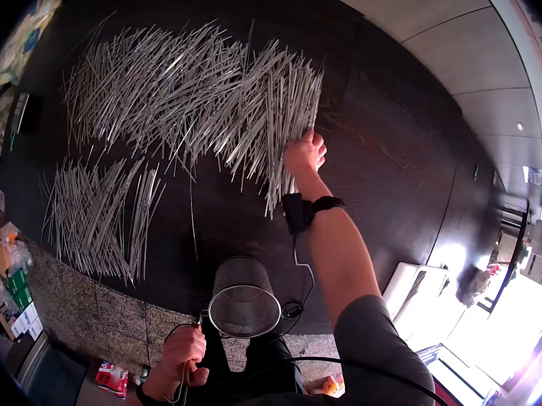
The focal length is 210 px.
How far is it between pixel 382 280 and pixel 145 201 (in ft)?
2.821

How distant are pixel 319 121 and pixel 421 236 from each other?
0.629m

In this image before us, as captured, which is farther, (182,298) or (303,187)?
(182,298)

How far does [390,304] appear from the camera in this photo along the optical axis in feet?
2.004

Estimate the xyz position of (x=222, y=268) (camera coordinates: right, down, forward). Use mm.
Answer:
(-122, 165, 496)

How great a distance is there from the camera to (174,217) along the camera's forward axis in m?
0.482

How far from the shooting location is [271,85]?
462mm

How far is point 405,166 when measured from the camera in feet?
1.963

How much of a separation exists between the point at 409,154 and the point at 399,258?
39.8cm

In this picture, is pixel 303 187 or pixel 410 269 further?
pixel 410 269

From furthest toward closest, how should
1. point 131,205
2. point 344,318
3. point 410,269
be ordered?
point 410,269 > point 131,205 > point 344,318

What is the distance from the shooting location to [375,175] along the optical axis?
0.582 meters

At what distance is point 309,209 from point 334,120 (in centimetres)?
31.9

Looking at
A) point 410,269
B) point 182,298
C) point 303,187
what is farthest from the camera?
point 410,269

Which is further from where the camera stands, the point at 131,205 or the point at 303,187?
the point at 131,205

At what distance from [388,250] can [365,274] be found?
491 millimetres

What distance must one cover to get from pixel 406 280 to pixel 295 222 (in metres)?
0.566

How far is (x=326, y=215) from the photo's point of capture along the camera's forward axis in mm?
334

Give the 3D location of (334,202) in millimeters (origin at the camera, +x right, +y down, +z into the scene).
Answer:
(112, -1, 357)

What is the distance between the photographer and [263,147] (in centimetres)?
49.7

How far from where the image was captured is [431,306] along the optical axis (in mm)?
650

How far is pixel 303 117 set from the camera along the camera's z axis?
1.612 feet

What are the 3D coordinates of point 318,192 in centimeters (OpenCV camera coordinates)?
(8.5, -1.9, 36.8)
